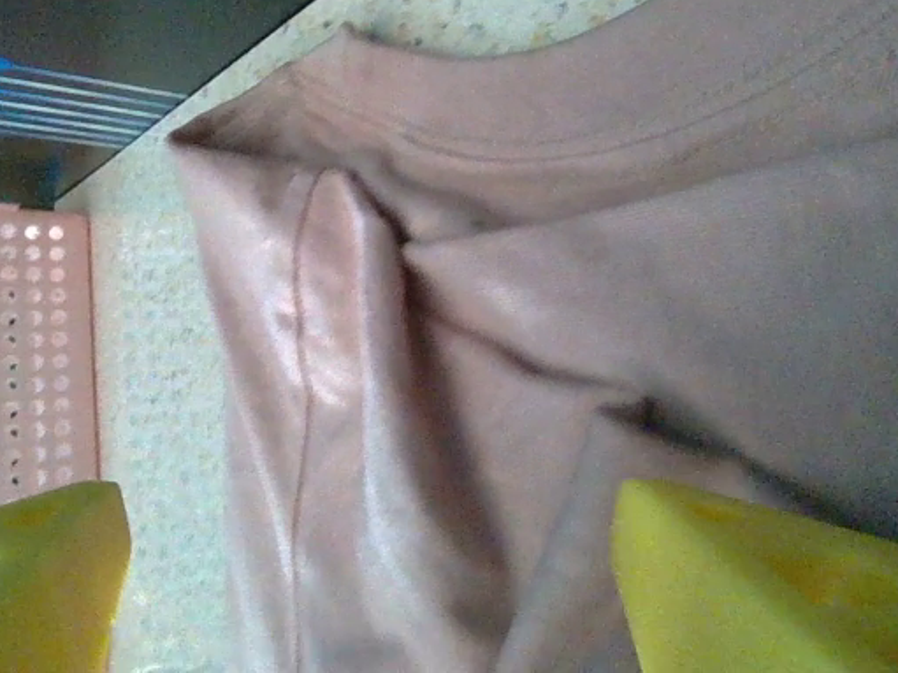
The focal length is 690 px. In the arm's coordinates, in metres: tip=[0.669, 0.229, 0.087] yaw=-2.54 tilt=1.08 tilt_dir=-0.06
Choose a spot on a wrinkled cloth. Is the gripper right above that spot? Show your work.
Wrinkled cloth: at (531, 306)
Going straight down, the gripper lands at: (593, 471)
Offset right in the picture ≈ -0.020 m
Offset up in the picture ≈ 0.029 m
Picture right, in the arm's axes = (cos(yaw), sin(yaw)) = (cos(-2.54), sin(-2.54)) = (-0.824, -0.566)
Picture up, in the arm's axes = (-sin(yaw), cos(yaw)) = (0.566, -0.824)
Move = offset right × picture right + offset up × picture up = -0.020 × (-0.824, -0.566) + 0.029 × (0.566, -0.824) = (0.033, -0.013) m
New position = tip + move = (0.669, 0.229) + (0.033, -0.013) = (0.702, 0.216) m
Length of the move = √(0.033² + (-0.013)²) = 0.035 m
Lined up (within 0.02 m)? 0.035 ≥ 0.02, so no
